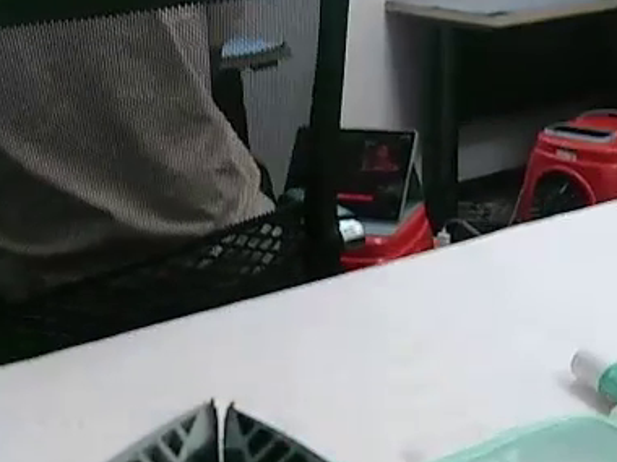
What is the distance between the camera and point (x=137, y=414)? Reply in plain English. The camera is 16.8 inches from point (x=137, y=414).
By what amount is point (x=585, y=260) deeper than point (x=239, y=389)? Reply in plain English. Roughly 4.0 inches.
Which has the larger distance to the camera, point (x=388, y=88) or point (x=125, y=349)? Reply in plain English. Probably point (x=388, y=88).
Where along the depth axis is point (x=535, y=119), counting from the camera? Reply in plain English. Close to 90.3 inches.
